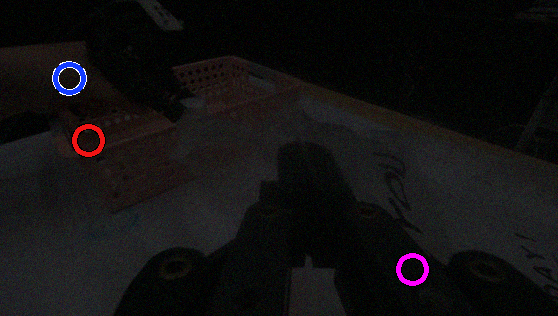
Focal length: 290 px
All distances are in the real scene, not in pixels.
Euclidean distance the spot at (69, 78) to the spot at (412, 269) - 34.2 cm
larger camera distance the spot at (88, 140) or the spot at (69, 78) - The spot at (88, 140)
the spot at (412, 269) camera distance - 5.3 cm
